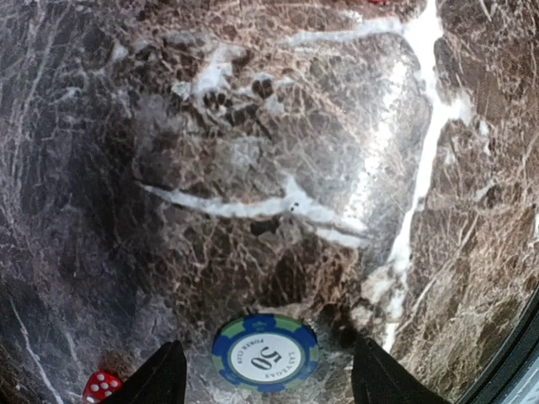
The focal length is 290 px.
[request] Per the end effector's camera, does it need to go up or down to point at the red die at (102,385)?
[reply] down
[request] Find the left/right offset of the red die at (102,385) relative to the tips of the gripper.
[reply] 7.2 centimetres left
[request] Guess how far the red die at (102,385) is from the lens.
[reply] 9.5 centimetres
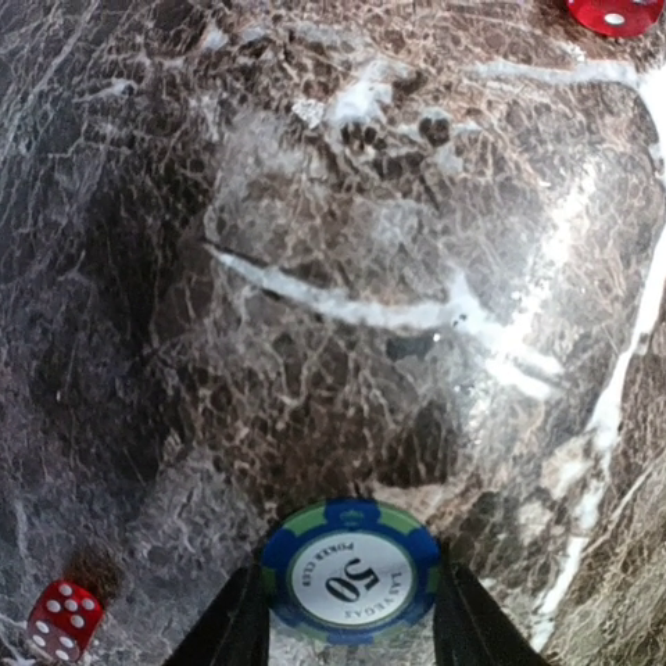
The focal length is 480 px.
[request] Per the end effector's camera, does it need to go up or down to point at the small red die at (67,613)?
[reply] down
[request] Find the left/right offset of the small red die at (67,613) relative to the tips of the gripper.
[reply] 6.8 centimetres left
[request] Guess how far the small red die at (67,613) is from the lens.
[reply] 8.8 centimetres
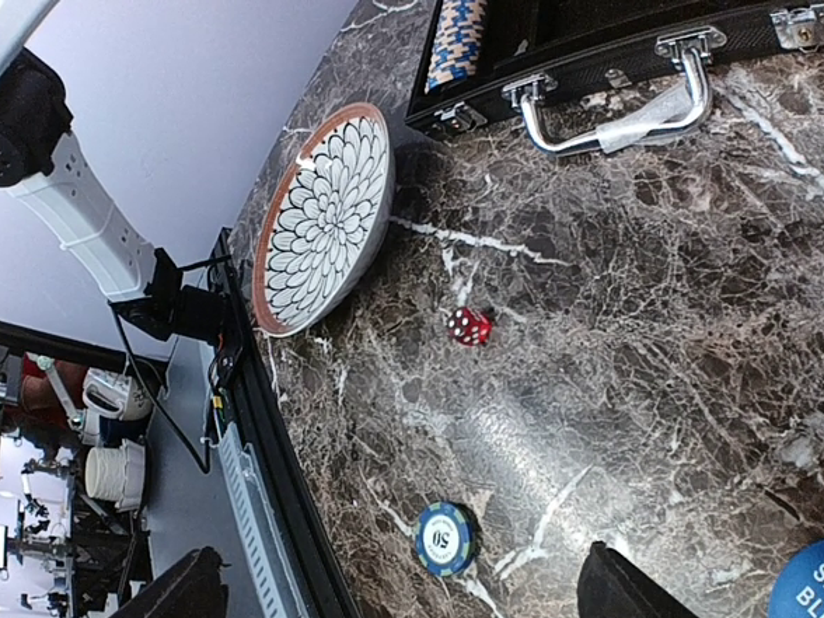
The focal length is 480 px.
[request] Find the left/right offset of the red die relative to the tips of the gripper.
[reply] 3.3 centimetres right
[request] Guess how far the red die is from the lens.
[reply] 24.6 centimetres
